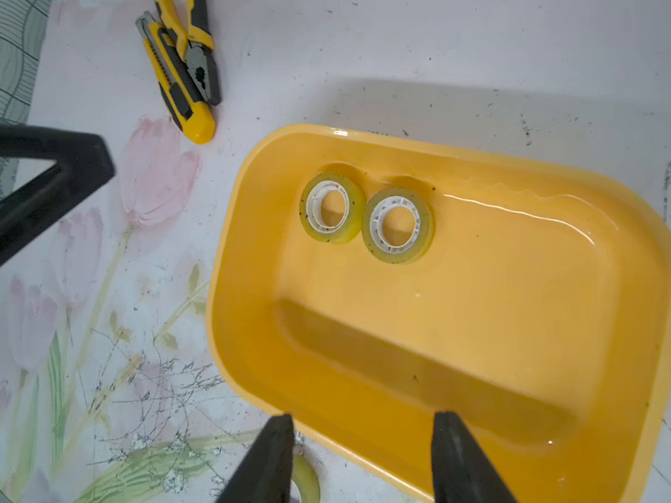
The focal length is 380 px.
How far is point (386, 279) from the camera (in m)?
0.271
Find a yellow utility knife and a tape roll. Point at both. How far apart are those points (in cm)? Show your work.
Yellow utility knife: pixel (189, 111), depth: about 34.4 cm
Tape roll: pixel (338, 233), depth: about 27.0 cm
Difference across the image: about 17.2 cm
Depth difference = 34.4 - 27.0 = 7.4 cm
Distance = sqrt(difference across the image^2 + depth difference^2) = sqrt(17.2^2 + 7.4^2) = 18.7 cm
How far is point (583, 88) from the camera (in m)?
0.236
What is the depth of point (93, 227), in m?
0.413
